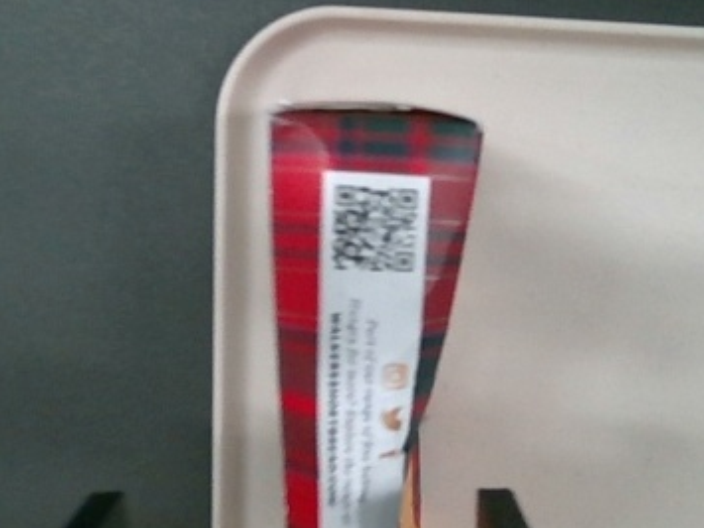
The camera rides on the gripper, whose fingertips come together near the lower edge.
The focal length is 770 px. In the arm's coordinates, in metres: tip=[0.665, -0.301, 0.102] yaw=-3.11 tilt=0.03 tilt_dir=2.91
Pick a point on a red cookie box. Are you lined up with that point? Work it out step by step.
Red cookie box: at (369, 431)
Where the gripper would land: (295, 508)
Offset right in the picture ~ 0.015 m
Offset up in the picture ~ 0.024 m
Picture right, in the arm's axes = (cos(yaw), sin(yaw)) = (cos(-3.11), sin(-3.11)) = (-1.000, -0.032)
Picture up, in the arm's axes = (-sin(yaw), cos(yaw)) = (0.032, -1.000)
Move = offset right * picture right + offset up * picture up = 0.015 * (-1.000, -0.032) + 0.024 * (0.032, -1.000) = (-0.014, -0.024) m
Target = tip + move = (0.665, -0.301) + (-0.014, -0.024) = (0.651, -0.325) m
Distance to move = sqrt((-0.014)**2 + (-0.024)**2) = 0.028 m
Lined up (within 0.02 m)? 0.028 >= 0.02, so no
